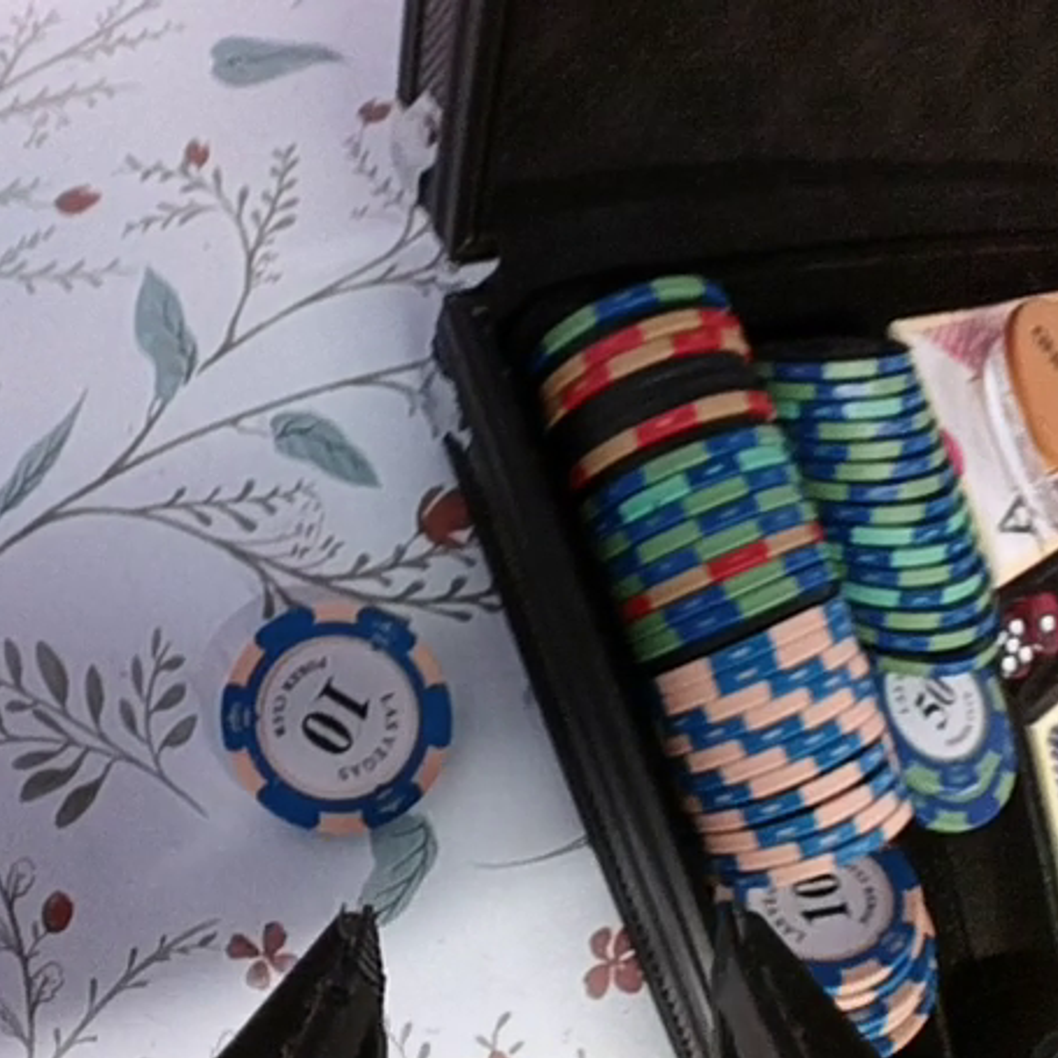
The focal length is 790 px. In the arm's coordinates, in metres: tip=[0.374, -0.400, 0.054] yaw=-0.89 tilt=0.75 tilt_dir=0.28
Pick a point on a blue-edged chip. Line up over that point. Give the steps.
Blue-edged chip: at (333, 696)
Spot straight below the gripper: (464, 884)
Offset right in the image: about -0.025 m
Offset up in the image: about 0.034 m
Image right, in the arm's axes = (cos(yaw), sin(yaw)) = (cos(-0.89), sin(-0.89)) = (0.629, -0.777)
Image up, in the arm's axes = (-sin(yaw), cos(yaw)) = (0.777, 0.629)
Move = offset right * image right + offset up * image up = -0.025 * (0.629, -0.777) + 0.034 * (0.777, 0.629) = (0.011, 0.041) m
New position = tip + move = (0.374, -0.400) + (0.011, 0.041) = (0.385, -0.359) m
Length of the move = sqrt(0.011^2 + 0.041^2) = 0.042 m
Lined up to begin with (within 0.02 m)? 0.042 >= 0.02, so no
